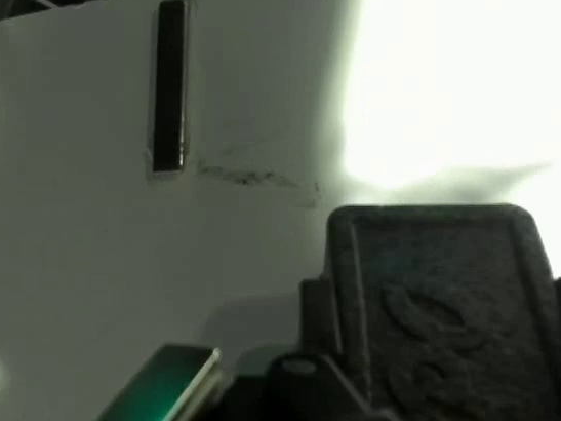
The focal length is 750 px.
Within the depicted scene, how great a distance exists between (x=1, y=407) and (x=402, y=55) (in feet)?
0.548

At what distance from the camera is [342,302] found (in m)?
0.148

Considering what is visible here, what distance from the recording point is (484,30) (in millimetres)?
231

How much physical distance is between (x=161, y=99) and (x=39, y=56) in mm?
48

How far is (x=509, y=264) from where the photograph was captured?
162 millimetres

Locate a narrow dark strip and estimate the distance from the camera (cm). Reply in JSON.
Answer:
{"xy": [170, 85], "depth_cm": 25.0}

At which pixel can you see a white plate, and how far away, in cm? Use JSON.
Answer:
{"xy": [86, 259], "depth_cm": 24.5}

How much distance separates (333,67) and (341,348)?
0.129 metres

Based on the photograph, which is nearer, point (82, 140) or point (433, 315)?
point (433, 315)

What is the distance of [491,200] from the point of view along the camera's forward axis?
0.218 meters

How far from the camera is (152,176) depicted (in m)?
0.246

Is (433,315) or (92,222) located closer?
(433,315)

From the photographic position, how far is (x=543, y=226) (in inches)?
8.35

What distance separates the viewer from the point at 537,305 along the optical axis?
0.501 feet

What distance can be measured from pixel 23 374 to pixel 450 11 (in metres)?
0.176

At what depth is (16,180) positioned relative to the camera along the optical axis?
258 mm

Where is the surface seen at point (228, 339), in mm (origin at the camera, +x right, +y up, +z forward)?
(-16, -39, 226)

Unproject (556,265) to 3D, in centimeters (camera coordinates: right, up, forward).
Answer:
(7.8, -1.5, 20.8)
